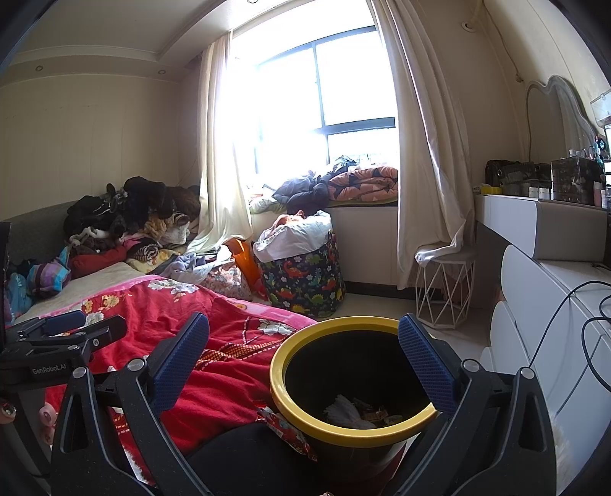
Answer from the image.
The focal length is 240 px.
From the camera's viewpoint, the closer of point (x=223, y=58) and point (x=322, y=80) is point (x=223, y=58).
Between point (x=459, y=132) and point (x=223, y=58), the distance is 2.15 metres.
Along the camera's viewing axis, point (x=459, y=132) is 0.97 metres out.
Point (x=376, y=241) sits 1.54 metres from the camera.
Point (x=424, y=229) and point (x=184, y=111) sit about 3.02 metres from each other.
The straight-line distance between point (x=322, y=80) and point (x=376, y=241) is 1.93 metres.
